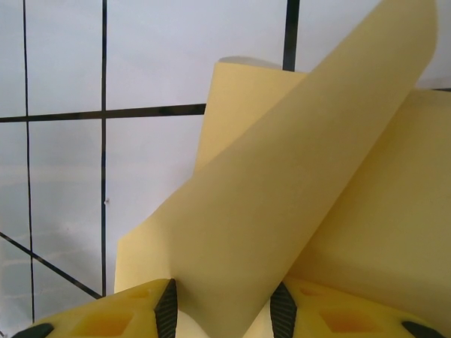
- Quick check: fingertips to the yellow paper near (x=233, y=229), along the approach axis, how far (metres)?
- 0.008 m
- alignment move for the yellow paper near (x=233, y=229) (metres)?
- 0.002 m right / 0.018 m up
